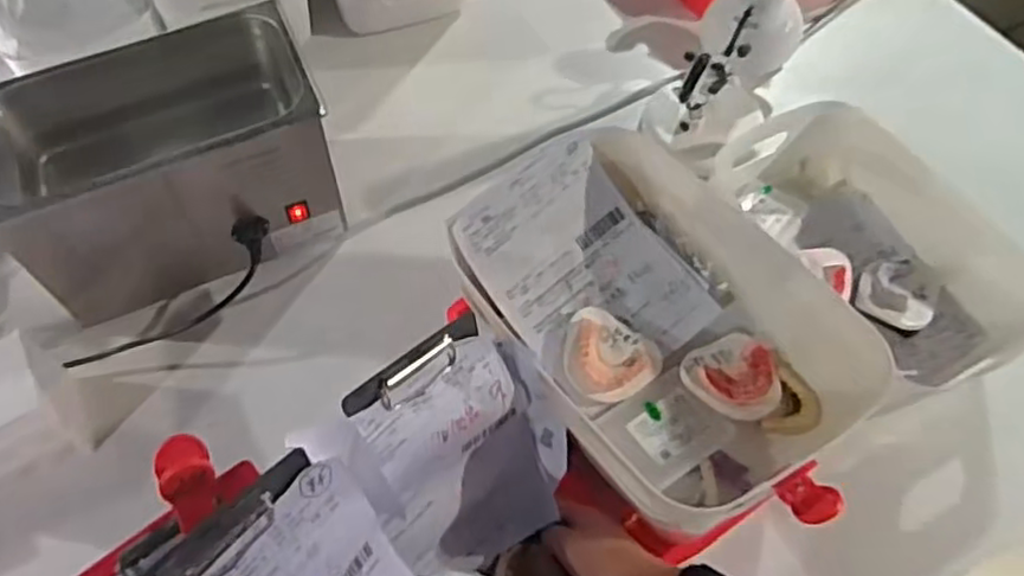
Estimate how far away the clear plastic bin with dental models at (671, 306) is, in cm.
61.8
